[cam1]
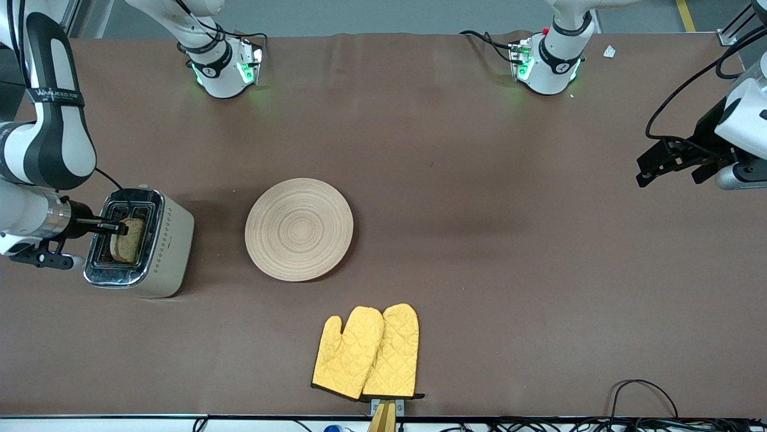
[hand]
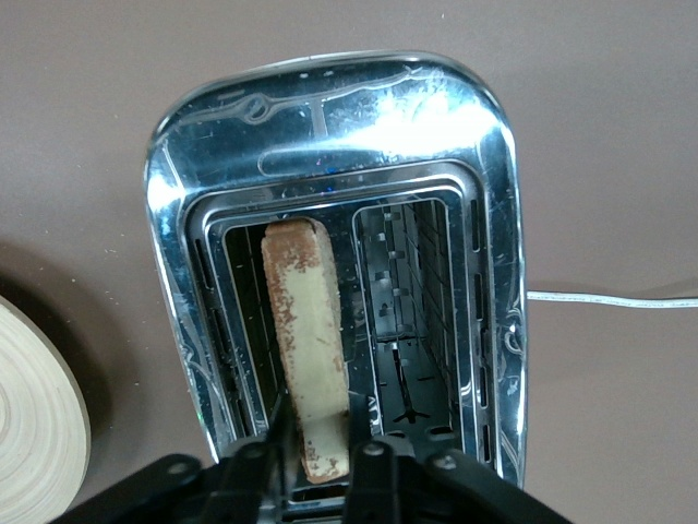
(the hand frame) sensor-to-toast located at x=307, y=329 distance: 0.146 metres
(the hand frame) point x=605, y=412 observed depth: 0.410 metres
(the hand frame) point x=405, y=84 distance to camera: 0.152 metres
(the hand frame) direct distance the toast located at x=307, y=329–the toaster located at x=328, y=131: 0.072 metres
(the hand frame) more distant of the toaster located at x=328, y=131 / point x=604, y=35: point x=604, y=35
